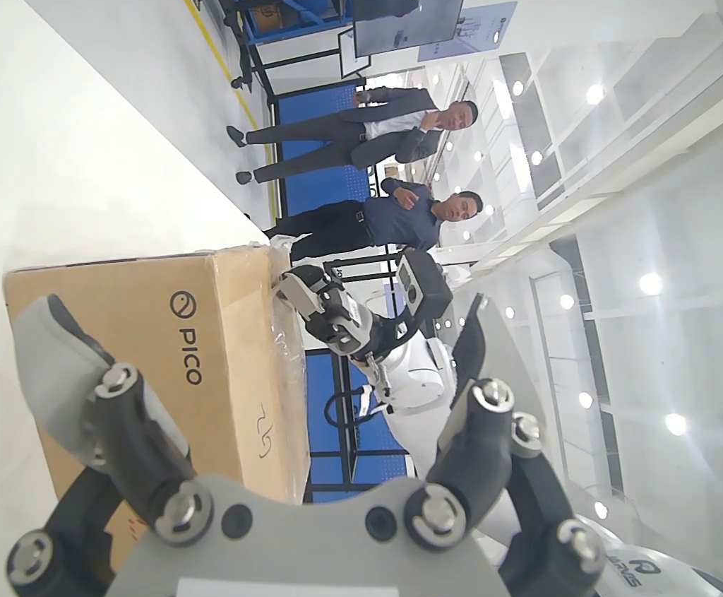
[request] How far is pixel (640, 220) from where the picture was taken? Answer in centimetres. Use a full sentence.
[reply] Measured from the camera, pixel (640, 220) is 485.8cm away.
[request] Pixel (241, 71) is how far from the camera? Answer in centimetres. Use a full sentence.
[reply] Pixel (241, 71) has a depth from the camera of 280.7cm.
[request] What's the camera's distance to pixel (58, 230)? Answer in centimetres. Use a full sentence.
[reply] The z-distance from the camera to pixel (58, 230) is 24.8cm.
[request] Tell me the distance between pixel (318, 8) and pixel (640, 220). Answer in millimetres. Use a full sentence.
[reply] The segment joining pixel (318, 8) and pixel (640, 220) has a length of 4847mm.
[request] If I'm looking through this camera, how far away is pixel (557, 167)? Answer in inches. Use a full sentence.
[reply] The range from the camera to pixel (557, 167) is 197.0in.
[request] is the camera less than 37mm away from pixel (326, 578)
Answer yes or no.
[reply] no
